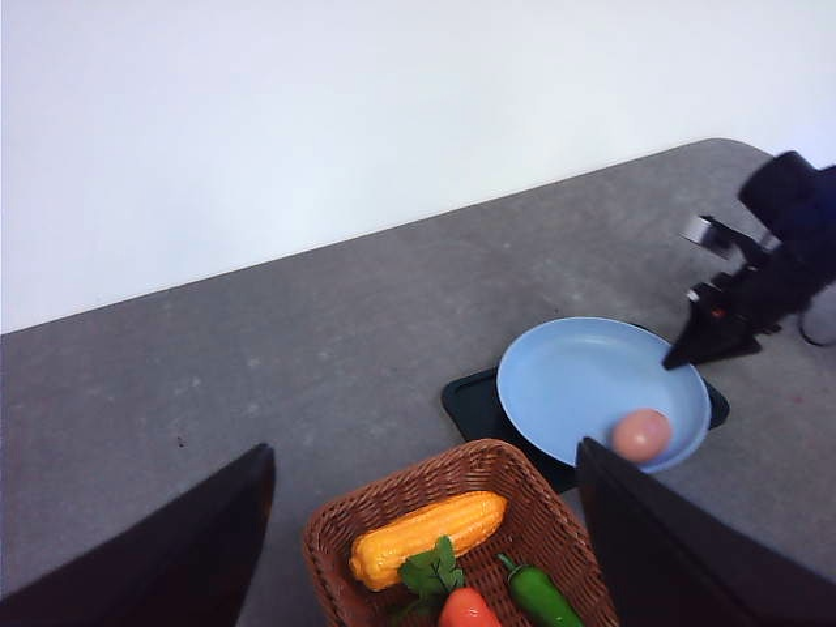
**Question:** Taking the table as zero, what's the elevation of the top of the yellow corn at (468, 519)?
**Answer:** 6.6 centimeters

